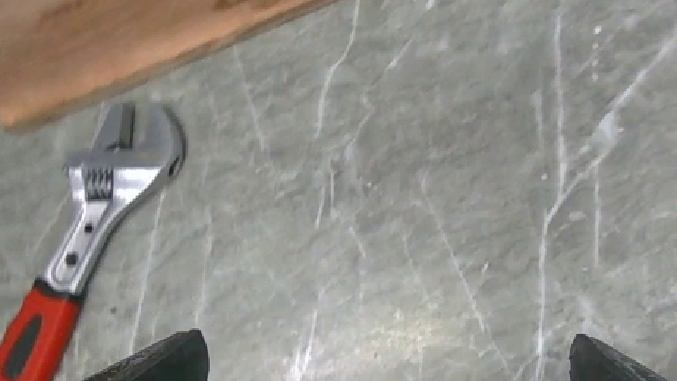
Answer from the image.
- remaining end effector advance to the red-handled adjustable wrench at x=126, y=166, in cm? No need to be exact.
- 20 centimetres
